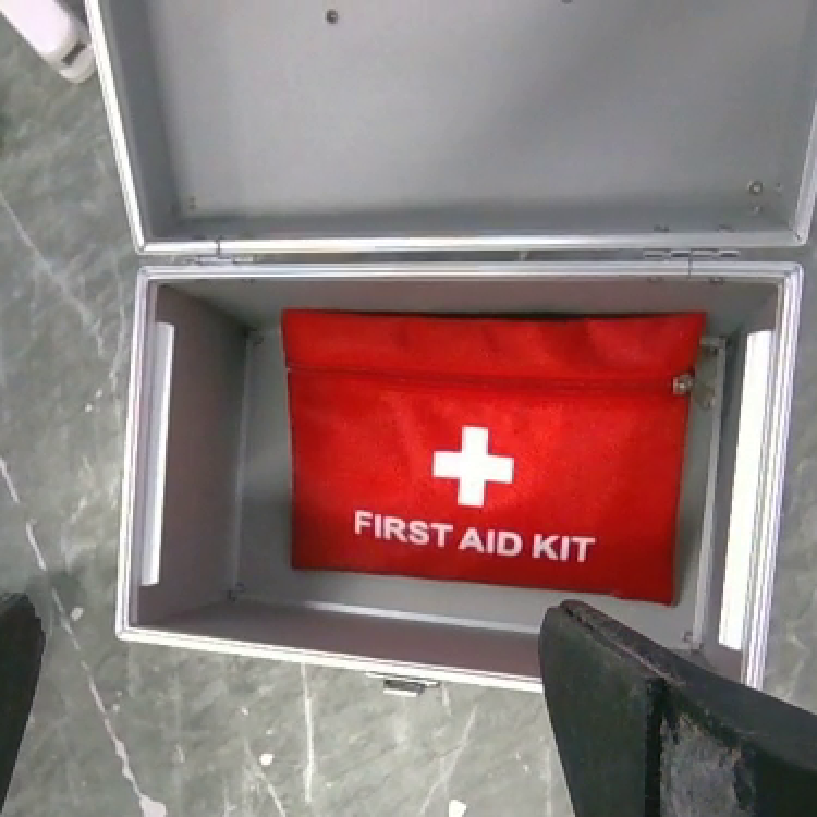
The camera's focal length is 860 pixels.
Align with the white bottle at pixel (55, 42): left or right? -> left
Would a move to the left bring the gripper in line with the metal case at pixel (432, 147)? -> no
